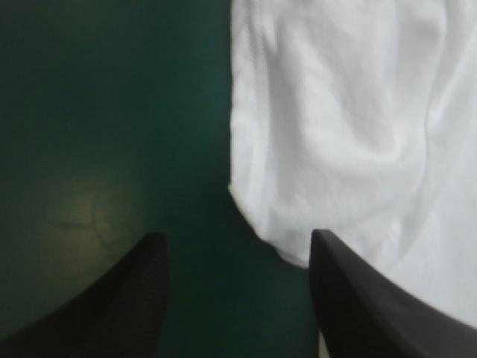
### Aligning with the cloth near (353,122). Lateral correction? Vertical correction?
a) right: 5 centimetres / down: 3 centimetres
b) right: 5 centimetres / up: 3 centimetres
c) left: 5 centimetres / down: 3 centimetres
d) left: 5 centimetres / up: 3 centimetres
b)

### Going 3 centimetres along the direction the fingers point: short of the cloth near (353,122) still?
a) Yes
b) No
a)

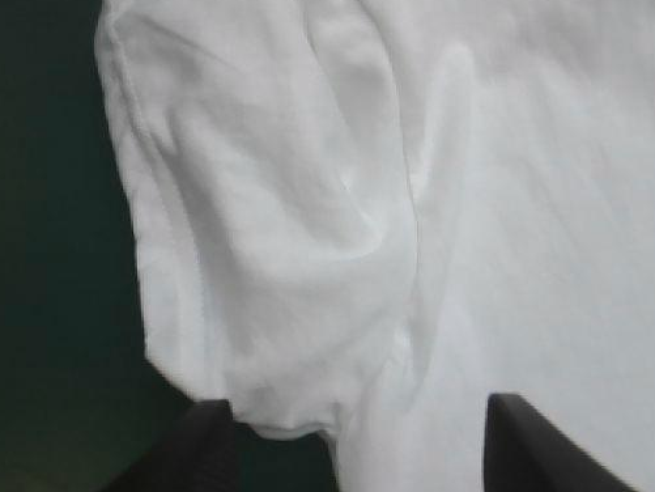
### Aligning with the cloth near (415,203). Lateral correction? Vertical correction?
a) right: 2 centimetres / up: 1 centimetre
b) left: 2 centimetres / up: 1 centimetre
a)

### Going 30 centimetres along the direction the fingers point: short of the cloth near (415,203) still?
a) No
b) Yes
a)

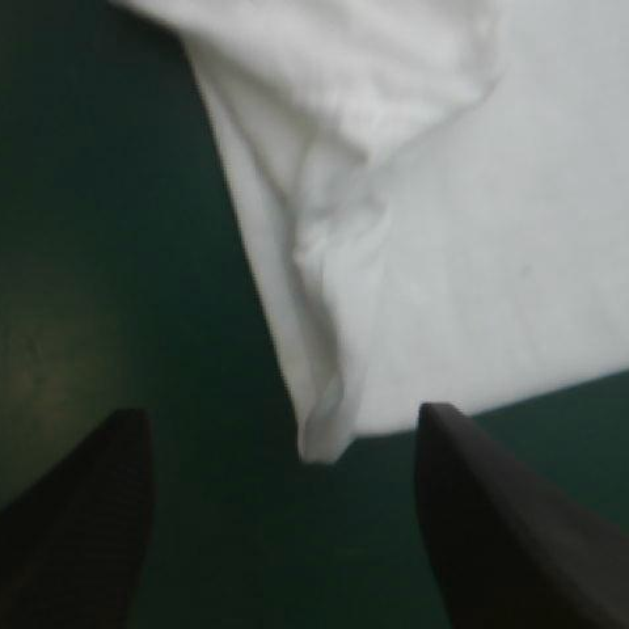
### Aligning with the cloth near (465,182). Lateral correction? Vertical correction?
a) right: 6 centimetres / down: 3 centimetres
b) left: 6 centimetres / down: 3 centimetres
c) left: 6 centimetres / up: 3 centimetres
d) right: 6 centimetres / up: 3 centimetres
d)

